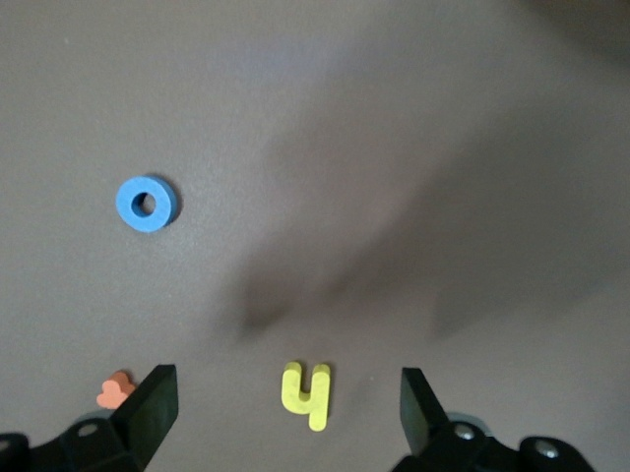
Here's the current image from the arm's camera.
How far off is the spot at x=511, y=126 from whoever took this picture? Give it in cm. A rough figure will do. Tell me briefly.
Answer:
16 centimeters or so.
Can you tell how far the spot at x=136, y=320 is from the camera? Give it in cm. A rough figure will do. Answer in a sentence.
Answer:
It's about 19 centimeters away.
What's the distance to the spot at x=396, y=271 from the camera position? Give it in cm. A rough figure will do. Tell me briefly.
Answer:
Around 18 centimeters.
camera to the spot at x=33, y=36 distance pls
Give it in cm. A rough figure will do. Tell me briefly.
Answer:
16 centimeters, roughly.
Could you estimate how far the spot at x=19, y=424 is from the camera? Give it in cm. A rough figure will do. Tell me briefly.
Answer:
Roughly 20 centimeters from the viewpoint.
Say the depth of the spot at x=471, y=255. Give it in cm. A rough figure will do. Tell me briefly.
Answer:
Looks like 18 centimeters.
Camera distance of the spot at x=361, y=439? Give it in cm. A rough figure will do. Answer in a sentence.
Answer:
It's 20 centimeters away.
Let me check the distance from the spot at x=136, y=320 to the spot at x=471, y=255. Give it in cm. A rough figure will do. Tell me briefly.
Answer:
Best guess: 17 centimeters.
